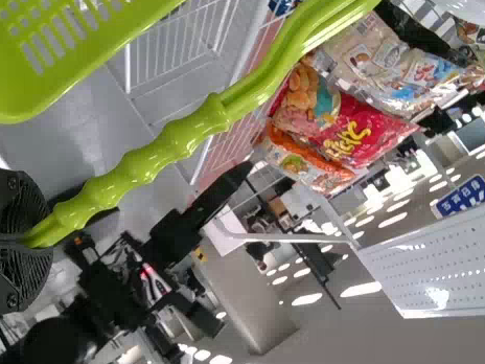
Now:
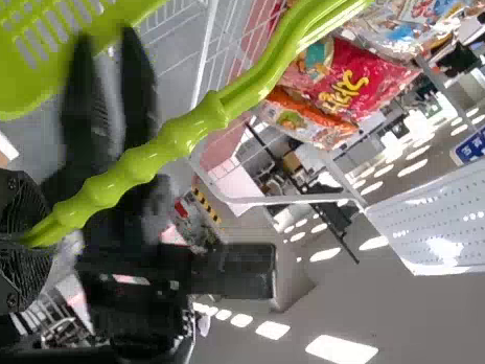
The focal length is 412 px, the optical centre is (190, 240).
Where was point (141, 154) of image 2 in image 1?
moved
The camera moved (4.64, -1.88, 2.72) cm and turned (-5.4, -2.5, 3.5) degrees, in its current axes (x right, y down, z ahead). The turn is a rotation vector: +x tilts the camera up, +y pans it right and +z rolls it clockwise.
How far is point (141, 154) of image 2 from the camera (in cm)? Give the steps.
Match in image 1: it moved, so can't triangulate
Depth: about 15.6 cm
